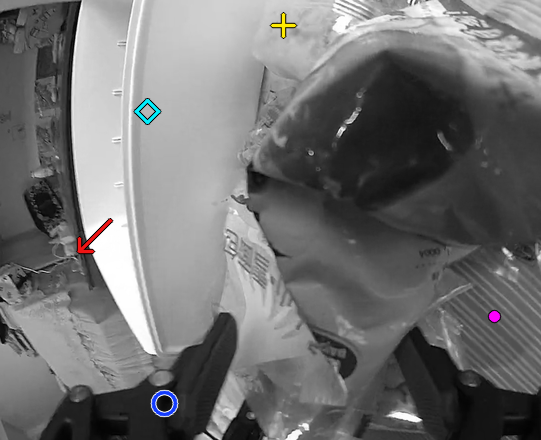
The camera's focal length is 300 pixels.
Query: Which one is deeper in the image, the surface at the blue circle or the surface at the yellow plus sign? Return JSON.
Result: {"value": "surface at the yellow plus sign"}
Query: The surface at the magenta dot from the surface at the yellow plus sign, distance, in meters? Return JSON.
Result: {"value_m": 0.156}
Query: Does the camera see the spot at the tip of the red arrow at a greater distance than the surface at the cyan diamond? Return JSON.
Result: {"value": true}
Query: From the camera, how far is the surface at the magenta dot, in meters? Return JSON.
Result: {"value_m": 0.104}
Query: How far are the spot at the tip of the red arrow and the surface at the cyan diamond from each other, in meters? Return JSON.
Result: {"value_m": 1.186}
